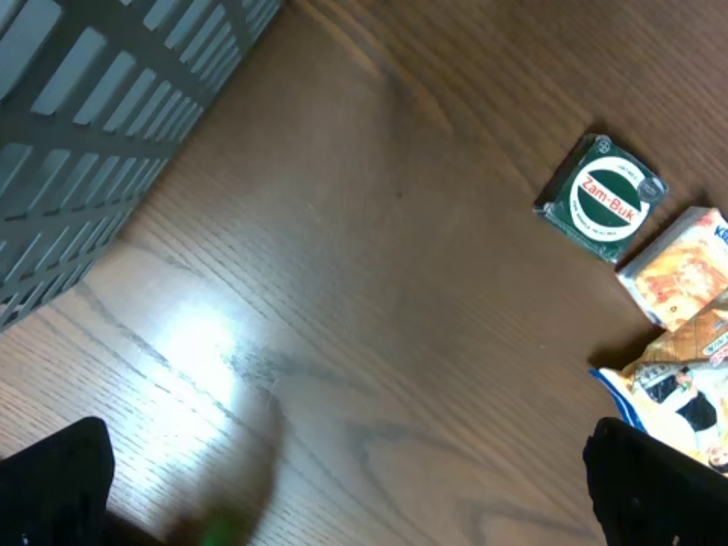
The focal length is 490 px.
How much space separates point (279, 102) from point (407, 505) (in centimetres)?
31.3

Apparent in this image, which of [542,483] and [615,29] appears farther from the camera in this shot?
[542,483]

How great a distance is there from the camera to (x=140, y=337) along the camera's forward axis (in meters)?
0.345

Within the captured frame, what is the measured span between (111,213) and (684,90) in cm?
38.5

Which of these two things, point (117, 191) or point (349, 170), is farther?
point (349, 170)

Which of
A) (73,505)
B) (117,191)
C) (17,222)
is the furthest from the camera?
(117,191)

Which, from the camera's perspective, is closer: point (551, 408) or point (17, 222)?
point (17, 222)

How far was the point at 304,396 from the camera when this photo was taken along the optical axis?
1.185 feet

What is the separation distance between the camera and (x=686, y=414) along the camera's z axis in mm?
337

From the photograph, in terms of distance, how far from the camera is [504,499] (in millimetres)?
386

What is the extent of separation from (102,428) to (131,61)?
11.5 centimetres

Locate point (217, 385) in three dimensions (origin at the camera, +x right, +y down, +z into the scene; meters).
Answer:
(-0.107, 0.082, 0.354)

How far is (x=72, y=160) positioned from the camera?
16.2cm

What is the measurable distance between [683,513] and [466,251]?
29.4 cm

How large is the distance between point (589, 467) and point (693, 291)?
0.309 meters

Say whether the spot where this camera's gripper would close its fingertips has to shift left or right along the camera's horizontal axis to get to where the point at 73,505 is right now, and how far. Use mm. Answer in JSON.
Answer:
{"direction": "left", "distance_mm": 47}

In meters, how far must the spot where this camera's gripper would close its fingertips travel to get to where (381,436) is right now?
0.290

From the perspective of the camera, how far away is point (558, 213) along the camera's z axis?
0.336 m

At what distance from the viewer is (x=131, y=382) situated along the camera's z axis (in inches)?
13.73

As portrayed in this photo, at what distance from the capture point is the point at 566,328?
370mm

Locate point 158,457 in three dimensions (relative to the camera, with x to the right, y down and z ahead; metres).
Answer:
(-0.153, 0.137, 0.358)

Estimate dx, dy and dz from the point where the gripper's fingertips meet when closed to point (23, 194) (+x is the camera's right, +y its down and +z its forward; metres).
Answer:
(-0.101, -0.058, 0.052)

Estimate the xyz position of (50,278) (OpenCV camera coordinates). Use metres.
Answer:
(-0.156, 0.003, 0.238)

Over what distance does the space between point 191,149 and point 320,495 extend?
0.271 m

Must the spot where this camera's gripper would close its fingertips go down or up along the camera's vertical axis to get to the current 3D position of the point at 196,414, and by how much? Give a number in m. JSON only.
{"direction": "down", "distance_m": 0.070}

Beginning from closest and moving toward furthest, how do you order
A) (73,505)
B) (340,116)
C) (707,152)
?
(73,505) → (340,116) → (707,152)

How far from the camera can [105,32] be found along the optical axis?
0.127m
